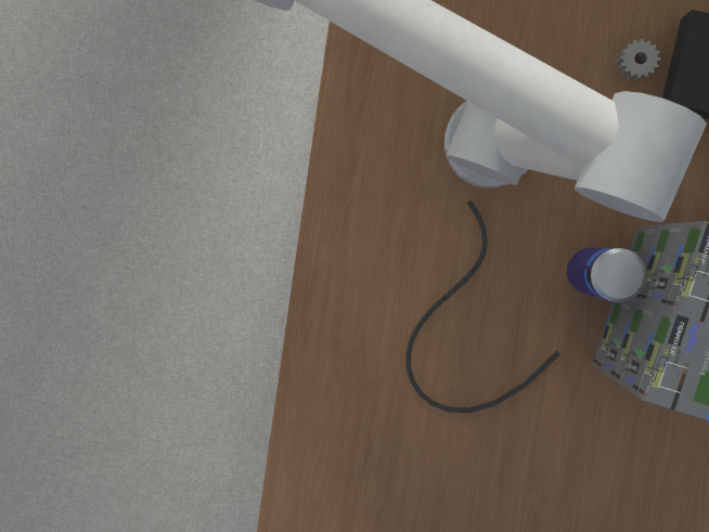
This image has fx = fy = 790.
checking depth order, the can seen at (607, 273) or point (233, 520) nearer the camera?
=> The can seen at (607, 273)
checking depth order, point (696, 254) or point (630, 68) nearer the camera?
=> Point (696, 254)
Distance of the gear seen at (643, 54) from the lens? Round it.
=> 88 cm
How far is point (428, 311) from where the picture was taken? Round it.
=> 91 cm
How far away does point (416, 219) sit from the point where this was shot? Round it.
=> 92 cm
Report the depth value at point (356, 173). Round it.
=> 92 cm
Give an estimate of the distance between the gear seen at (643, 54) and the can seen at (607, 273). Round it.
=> 27 cm
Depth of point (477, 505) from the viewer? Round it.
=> 92 cm
